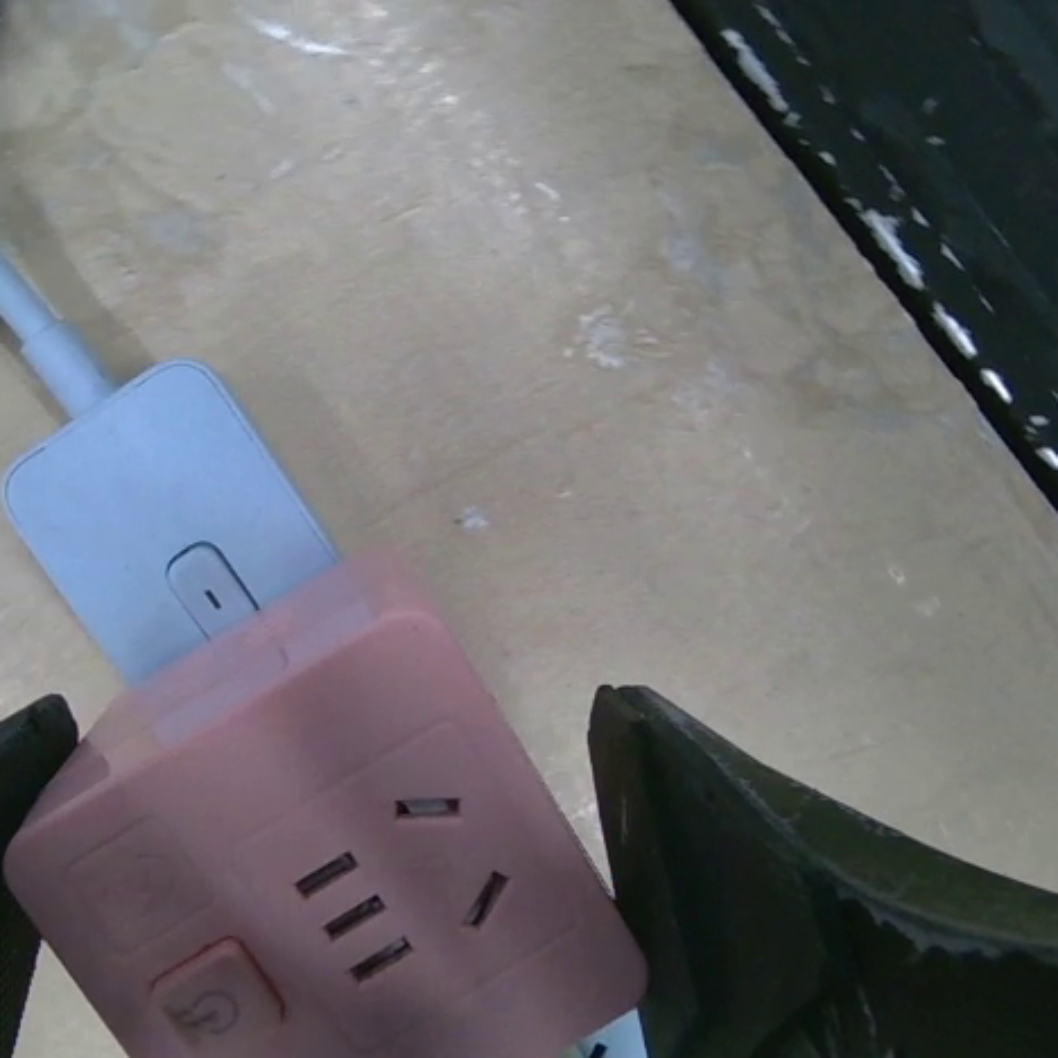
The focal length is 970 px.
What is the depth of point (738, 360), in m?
0.199
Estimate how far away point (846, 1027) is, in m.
0.074
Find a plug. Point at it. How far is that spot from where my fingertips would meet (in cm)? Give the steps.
Where the fingertips would meet: pixel (353, 711), depth ~ 14.8 cm
Plug: pixel (301, 876), depth ~ 10.5 cm
Ahead = object depth - fingertip depth = 10.5 - 14.8 = -4.3 cm
Right of the fingertips ~ -0.3 cm
Down from the fingertips ~ 1.1 cm
Straight-line distance = sqrt(ahead**2 + right**2 + down**2) = sqrt((-4.3)**2 + (-0.3)**2 + 1.1**2) = 4.4 cm
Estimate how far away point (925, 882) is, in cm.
7.6
